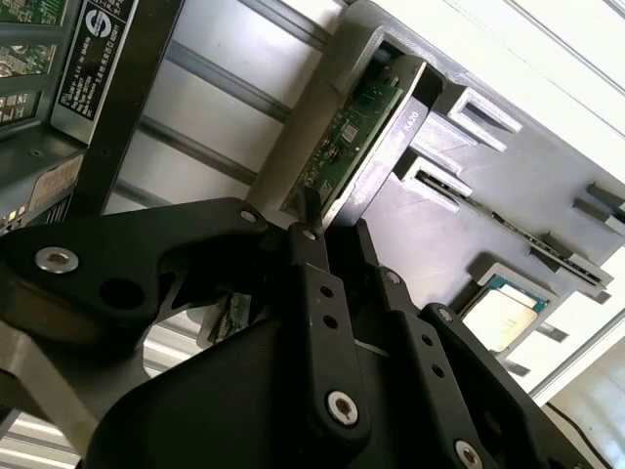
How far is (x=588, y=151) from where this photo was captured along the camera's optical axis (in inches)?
8.44

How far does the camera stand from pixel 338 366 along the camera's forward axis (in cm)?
7.0

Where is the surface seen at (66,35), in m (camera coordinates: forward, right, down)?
(0.157, -0.100, -0.081)

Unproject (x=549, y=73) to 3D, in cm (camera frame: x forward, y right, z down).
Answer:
(19.7, 12.2, -8.2)

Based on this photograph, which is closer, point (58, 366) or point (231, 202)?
point (58, 366)

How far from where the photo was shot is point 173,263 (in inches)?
3.41

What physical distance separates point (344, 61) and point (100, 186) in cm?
13.1

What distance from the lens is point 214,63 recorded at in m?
0.186

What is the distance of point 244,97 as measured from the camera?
19.3cm

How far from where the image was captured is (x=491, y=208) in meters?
0.220

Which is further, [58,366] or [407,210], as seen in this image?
[407,210]

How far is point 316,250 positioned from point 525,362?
251mm

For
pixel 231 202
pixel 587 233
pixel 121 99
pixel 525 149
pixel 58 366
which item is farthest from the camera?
pixel 587 233

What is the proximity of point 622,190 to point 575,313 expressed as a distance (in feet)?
0.318

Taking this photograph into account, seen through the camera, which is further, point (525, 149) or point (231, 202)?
point (525, 149)

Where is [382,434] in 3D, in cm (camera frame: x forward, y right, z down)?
(7.0, 1.3, 3.6)

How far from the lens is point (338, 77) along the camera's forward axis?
165mm

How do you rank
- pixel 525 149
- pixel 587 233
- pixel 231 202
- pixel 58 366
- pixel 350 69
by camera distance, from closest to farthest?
1. pixel 58 366
2. pixel 231 202
3. pixel 350 69
4. pixel 525 149
5. pixel 587 233

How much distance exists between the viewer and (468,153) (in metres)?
0.203

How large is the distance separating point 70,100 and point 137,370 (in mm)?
154

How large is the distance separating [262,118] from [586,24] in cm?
16.6

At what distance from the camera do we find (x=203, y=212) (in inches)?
3.97

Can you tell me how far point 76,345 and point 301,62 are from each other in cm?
16.4
